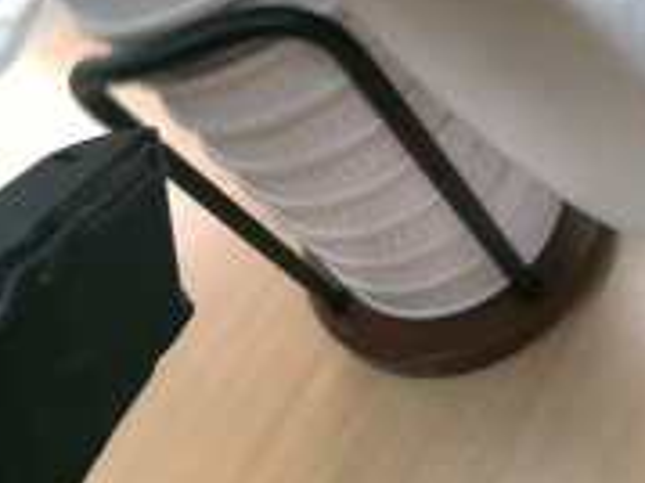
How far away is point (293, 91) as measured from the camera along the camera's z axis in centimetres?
16.5

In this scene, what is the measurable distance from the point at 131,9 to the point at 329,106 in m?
0.043

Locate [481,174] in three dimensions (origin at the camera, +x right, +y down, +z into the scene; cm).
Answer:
(4.1, -1.7, 19.7)

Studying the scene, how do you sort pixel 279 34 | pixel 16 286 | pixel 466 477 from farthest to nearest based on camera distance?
1. pixel 466 477
2. pixel 279 34
3. pixel 16 286

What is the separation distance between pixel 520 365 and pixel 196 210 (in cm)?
17.0

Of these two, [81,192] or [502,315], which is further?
[502,315]

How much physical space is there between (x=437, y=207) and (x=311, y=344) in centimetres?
9.1

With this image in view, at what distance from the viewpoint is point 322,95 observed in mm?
165

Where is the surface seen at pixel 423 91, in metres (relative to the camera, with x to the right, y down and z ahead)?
(0.023, -0.034, 0.174)

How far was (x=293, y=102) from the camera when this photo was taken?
16.7 centimetres

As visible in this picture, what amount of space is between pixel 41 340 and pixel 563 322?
172 millimetres

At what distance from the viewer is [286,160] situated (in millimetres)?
182

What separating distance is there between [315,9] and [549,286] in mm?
109

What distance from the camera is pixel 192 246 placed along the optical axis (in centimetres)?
33.2

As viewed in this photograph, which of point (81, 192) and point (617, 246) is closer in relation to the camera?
point (81, 192)

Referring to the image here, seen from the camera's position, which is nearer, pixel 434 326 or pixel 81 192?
pixel 81 192

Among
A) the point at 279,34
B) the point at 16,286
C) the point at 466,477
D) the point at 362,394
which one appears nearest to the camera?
the point at 16,286

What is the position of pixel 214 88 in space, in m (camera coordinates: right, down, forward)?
(-0.022, -0.032, 0.167)

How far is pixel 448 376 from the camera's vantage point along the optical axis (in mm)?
233

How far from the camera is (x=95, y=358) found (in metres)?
0.086

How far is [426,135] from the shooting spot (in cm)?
17.0

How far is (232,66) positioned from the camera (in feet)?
0.521

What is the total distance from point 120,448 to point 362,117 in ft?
0.562
